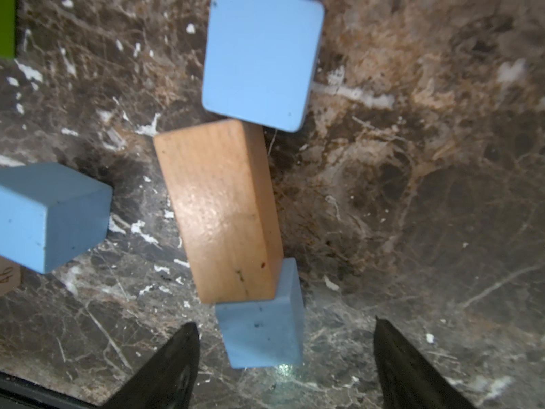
camera-to-blue cube located at (260, 318) distance ... 8.8 cm
distance from camera to the tan block located at (218, 208) ... 7.7 cm
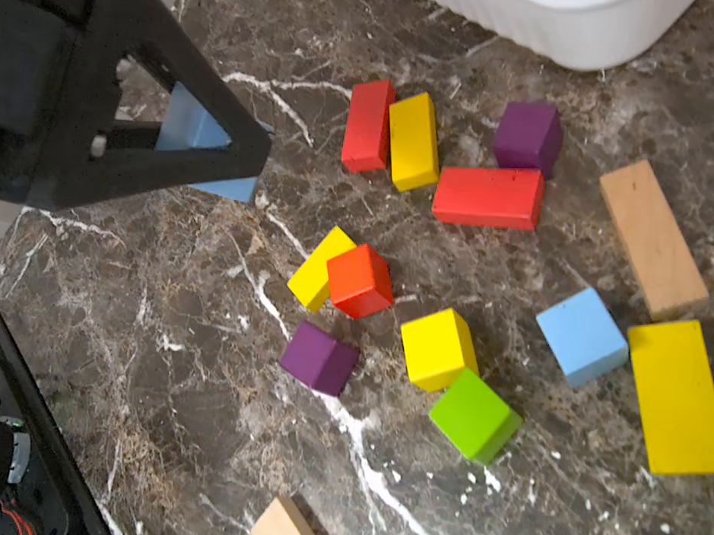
camera-to-tub located at (602, 18) distance ... 25.7 cm
distance from camera to pixel (528, 172) ... 28.8 cm
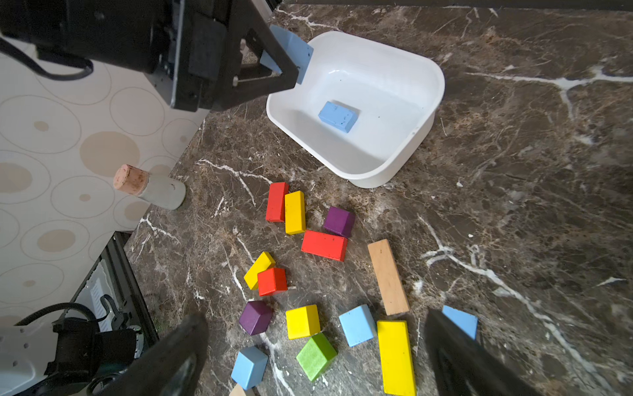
camera-to-corked jar located at (151, 186) distance ... 44.3 cm
distance from camera to pixel (313, 133) ... 38.3 cm
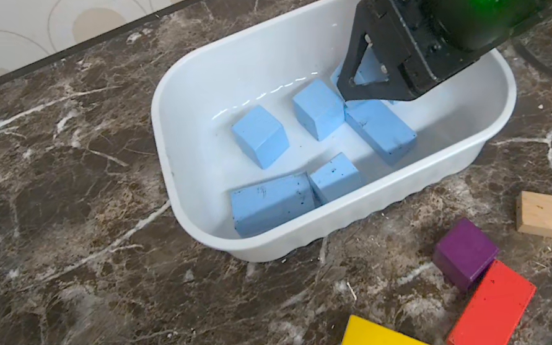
camera-to-white tub located at (256, 48) distance ... 34.3 cm
distance from camera to pixel (533, 192) ... 29.1 cm
